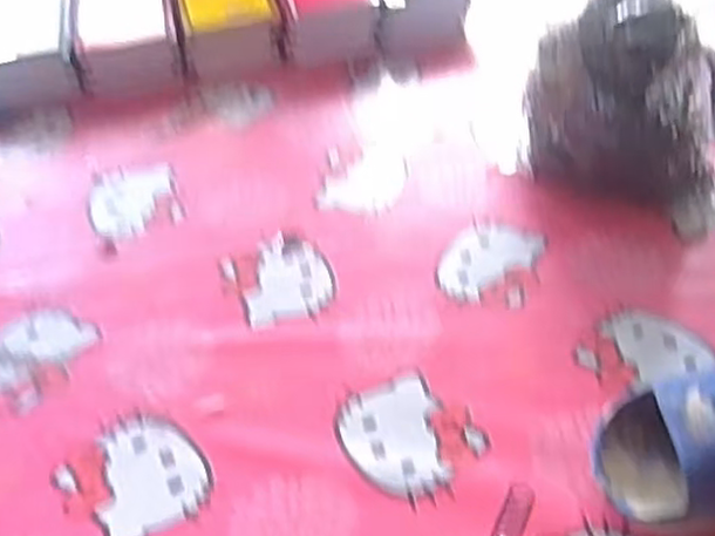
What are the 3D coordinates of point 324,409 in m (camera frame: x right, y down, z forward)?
(-0.019, 0.086, 0.504)

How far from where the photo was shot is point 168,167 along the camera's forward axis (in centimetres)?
69.0

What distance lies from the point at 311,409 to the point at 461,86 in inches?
15.08

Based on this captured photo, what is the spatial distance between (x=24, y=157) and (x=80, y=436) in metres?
0.316

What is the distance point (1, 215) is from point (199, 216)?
15.8 centimetres

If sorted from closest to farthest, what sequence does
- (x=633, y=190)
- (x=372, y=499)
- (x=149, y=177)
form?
(x=372, y=499)
(x=633, y=190)
(x=149, y=177)

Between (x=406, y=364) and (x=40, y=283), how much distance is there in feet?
0.906

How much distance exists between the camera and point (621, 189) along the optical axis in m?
0.602

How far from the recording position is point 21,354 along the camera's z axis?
0.560 m

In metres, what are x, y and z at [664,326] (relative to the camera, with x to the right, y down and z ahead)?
(0.202, 0.039, 0.522)

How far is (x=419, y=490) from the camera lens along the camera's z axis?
0.459m

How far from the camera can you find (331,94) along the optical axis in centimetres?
75.1

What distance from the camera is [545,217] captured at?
1.987 feet

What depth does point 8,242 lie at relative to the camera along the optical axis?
2.115 feet

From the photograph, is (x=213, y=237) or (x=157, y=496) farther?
(x=213, y=237)

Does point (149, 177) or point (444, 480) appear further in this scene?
point (149, 177)

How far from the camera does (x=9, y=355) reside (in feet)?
1.836

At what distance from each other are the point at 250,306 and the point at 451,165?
21.0 centimetres

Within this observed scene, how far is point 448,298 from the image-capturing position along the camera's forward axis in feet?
1.841

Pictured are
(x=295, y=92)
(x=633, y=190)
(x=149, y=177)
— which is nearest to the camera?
(x=633, y=190)

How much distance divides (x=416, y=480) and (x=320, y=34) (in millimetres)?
472

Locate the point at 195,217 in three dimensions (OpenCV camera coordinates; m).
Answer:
(-0.124, -0.040, 0.644)
